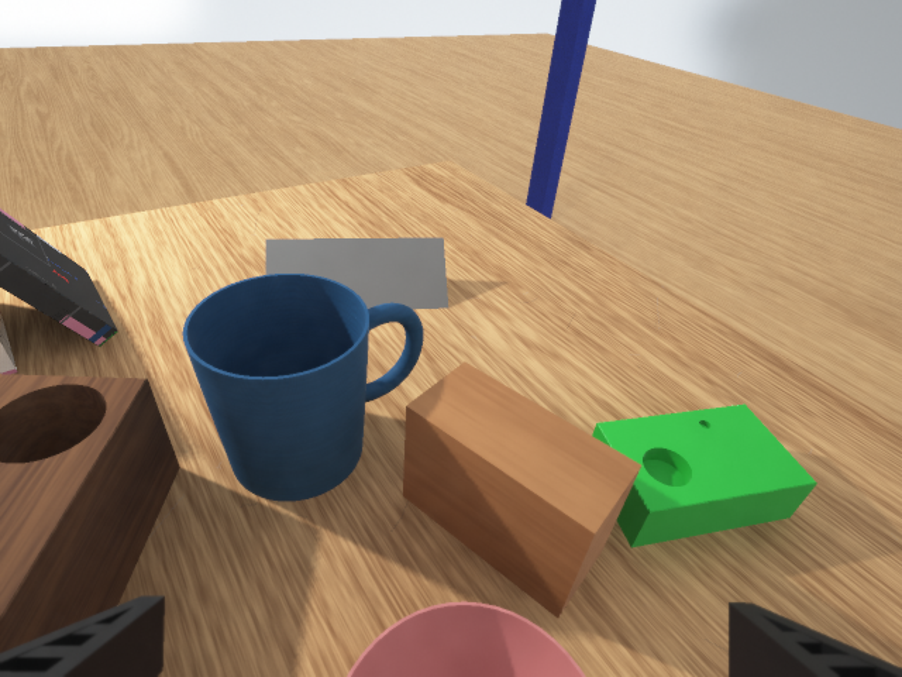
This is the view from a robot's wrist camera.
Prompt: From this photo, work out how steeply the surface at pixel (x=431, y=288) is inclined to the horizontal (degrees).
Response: 42

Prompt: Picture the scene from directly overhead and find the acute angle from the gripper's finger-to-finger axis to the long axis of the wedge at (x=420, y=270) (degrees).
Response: 10

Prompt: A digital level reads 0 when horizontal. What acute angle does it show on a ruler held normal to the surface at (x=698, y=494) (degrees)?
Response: 89

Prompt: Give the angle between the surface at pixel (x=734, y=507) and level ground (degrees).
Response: 90

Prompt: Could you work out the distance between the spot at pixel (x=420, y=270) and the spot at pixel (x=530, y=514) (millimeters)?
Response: 239

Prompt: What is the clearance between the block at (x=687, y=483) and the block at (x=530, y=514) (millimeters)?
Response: 15

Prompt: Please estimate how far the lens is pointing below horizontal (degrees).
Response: 38

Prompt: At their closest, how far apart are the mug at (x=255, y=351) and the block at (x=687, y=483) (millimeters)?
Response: 102

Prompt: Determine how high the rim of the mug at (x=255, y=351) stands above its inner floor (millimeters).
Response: 82

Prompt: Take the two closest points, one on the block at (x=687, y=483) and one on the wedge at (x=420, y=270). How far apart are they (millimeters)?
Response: 159

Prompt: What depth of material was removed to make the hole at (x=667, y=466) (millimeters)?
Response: 9

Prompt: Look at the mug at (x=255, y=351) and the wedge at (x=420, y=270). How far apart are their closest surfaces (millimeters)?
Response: 92

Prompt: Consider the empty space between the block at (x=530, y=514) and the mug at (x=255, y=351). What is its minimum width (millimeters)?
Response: 26

